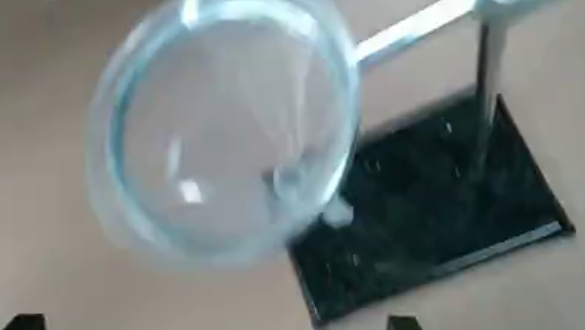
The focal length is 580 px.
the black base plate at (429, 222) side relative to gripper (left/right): Right.
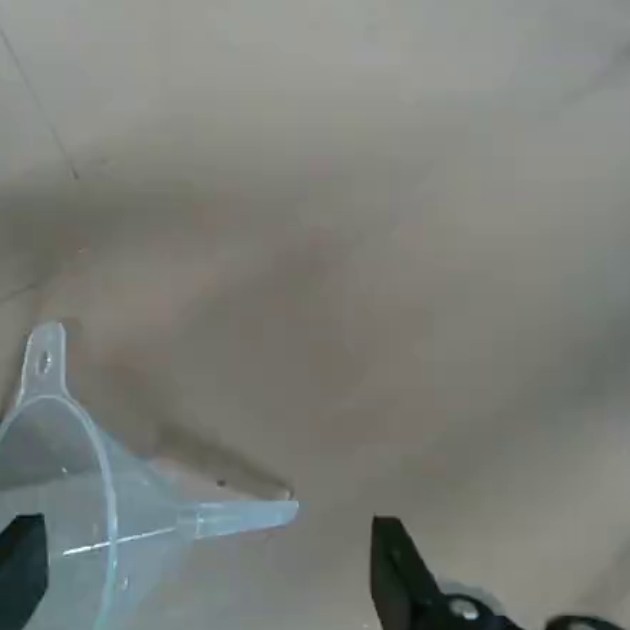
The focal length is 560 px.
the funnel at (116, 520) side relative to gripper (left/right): Left.
